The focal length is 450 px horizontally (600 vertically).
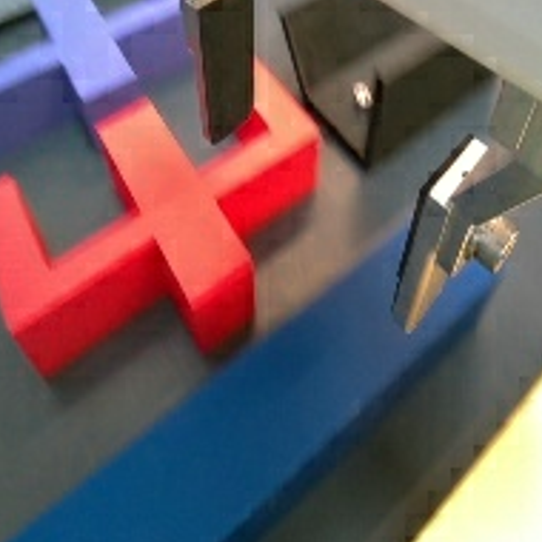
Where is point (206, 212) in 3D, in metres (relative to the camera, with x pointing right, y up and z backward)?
(-0.029, 0.020, -0.203)

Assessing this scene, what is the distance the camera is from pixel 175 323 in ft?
0.695

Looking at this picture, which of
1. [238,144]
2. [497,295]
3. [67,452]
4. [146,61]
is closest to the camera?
[67,452]

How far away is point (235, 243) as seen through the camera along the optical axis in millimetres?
195

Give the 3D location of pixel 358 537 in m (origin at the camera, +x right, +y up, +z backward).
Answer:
(0.033, -0.077, -0.167)

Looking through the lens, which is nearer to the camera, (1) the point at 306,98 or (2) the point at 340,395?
(2) the point at 340,395

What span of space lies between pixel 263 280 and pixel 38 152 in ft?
0.495

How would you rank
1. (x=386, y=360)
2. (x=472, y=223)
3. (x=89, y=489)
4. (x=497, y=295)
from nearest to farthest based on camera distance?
(x=472, y=223), (x=89, y=489), (x=386, y=360), (x=497, y=295)

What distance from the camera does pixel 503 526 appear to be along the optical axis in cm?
11.8

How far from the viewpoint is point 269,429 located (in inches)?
5.88

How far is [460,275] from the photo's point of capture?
7.02 inches

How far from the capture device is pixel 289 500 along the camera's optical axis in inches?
6.29

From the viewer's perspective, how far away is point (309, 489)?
17.1 cm

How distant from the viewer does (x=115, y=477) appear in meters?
0.142

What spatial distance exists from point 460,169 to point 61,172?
224mm

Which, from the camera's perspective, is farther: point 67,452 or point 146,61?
point 146,61

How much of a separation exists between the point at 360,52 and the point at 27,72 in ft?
0.658

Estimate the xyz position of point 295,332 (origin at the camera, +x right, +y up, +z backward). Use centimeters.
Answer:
(0.9, -1.7, -16.7)

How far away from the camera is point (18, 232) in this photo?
19.9 cm

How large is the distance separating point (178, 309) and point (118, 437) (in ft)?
0.170

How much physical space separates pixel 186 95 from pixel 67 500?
0.674ft

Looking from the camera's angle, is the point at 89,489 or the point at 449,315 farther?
the point at 449,315

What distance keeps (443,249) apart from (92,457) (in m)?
0.149
